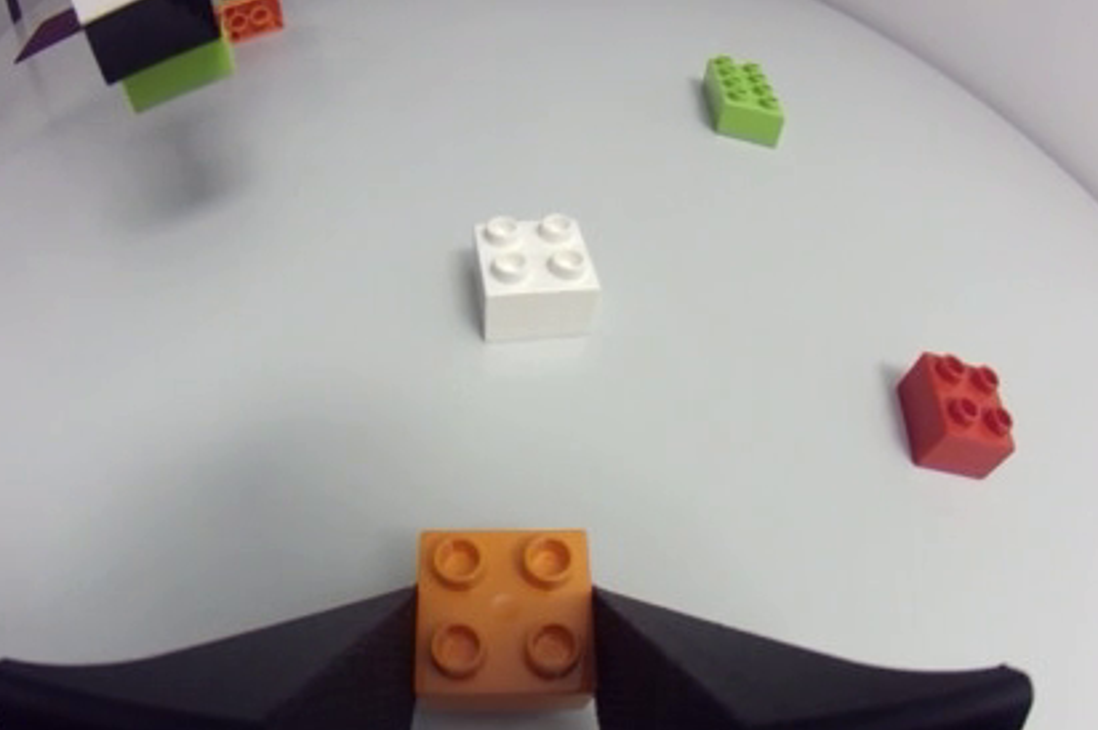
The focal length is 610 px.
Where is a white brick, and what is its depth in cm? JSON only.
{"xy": [539, 273], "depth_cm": 16.0}
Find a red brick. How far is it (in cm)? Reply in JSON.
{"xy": [958, 414], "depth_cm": 14.2}
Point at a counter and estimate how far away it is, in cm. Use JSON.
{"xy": [222, 424], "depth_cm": 15.3}
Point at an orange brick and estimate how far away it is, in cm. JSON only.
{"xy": [505, 608], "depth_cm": 10.3}
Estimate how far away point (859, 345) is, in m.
0.182
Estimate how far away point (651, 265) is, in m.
0.194
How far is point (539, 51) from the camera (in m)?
0.297
